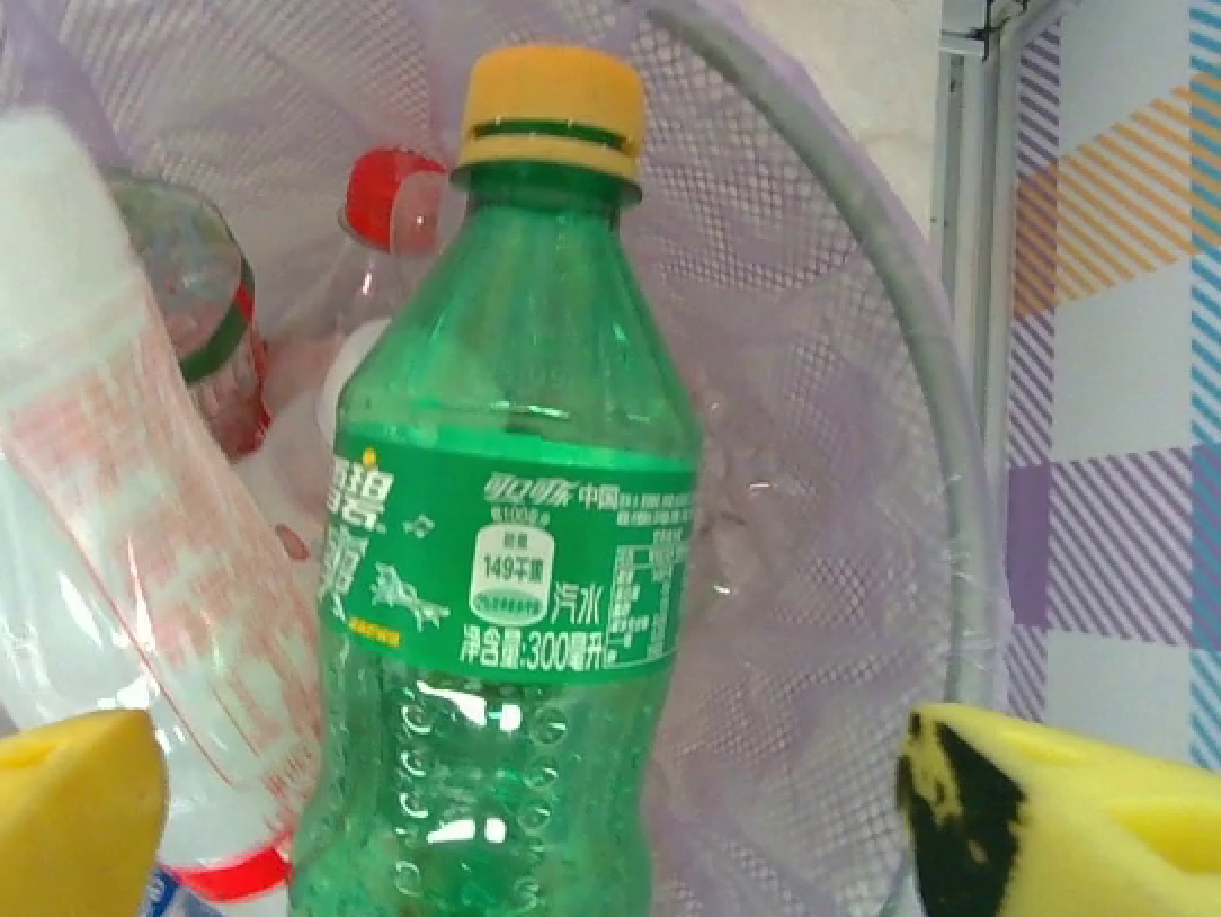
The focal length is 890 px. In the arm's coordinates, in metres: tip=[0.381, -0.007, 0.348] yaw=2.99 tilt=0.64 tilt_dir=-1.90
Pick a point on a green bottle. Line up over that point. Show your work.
Green bottle: pixel (514, 553)
Spot straight below the gripper: (497, 708)
Offset right in the image ≈ 0.002 m
Offset up in the image ≈ 0.022 m
Image right, in the arm's axes = (cos(yaw), sin(yaw)) = (cos(2.99), sin(2.99)) = (-0.989, 0.151)
Image up, in the arm's axes = (-sin(yaw), cos(yaw)) = (-0.151, -0.989)
Move = offset right * image right + offset up * image up = 0.002 * (-0.989, 0.151) + 0.022 * (-0.151, -0.989) = (-0.005, -0.021) m
Target = tip + move = (0.381, -0.007) + (-0.005, -0.021) = (0.376, -0.028) m
Length of the move = sqrt((-0.005)^2 + (-0.021)^2) = 0.022 m
Already lined up (within 0.02 m)? 0.022 >= 0.02, so no
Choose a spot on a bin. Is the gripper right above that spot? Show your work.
Bin: pixel (863, 395)
Spot straight below the gripper: (497, 708)
Offset right in the image ≈ 0.076 m
Offset up in the image ≈ 0.052 m
Image right, in the arm's axes = (cos(yaw), sin(yaw)) = (cos(2.99), sin(2.99)) = (-0.989, 0.151)
Image up, in the arm's axes = (-sin(yaw), cos(yaw)) = (-0.151, -0.989)
Move = offset right * image right + offset up * image up = 0.076 * (-0.989, 0.151) + 0.052 * (-0.151, -0.989) = (-0.083, -0.040) m
Target = tip + move = (0.381, -0.007) + (-0.083, -0.040) = (0.298, -0.047) m
Length of the move = sqrt((-0.083)^2 + (-0.040)^2) = 0.092 m
Lined up (within 0.02 m)? 0.092 >= 0.02, so no
